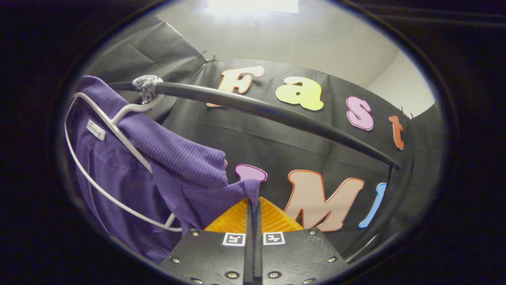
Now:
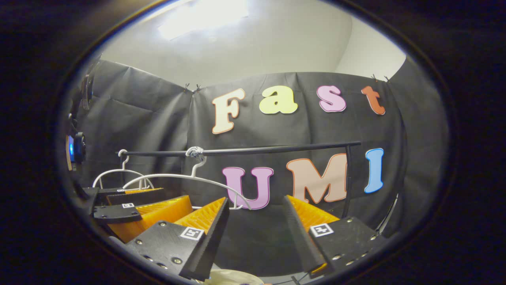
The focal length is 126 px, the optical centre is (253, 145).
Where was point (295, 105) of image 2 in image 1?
[321, 104]
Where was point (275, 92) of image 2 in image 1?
[300, 83]
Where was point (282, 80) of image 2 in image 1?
[311, 75]
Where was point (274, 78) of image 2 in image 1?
[302, 70]
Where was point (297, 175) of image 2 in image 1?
[296, 192]
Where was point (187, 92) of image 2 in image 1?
[200, 59]
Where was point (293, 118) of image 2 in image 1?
[314, 117]
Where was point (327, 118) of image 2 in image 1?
[351, 131]
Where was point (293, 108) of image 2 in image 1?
[317, 106]
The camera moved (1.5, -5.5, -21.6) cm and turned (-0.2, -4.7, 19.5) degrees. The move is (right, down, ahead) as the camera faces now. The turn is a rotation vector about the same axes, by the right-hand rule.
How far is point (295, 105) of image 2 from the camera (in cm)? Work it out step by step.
Match in image 1: (321, 104)
Lens distortion: too large to triangulate
Depth ≈ 72.0 cm
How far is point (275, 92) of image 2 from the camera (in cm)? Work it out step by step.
Match in image 1: (300, 83)
Lens distortion: too large to triangulate
Depth ≈ 79.5 cm
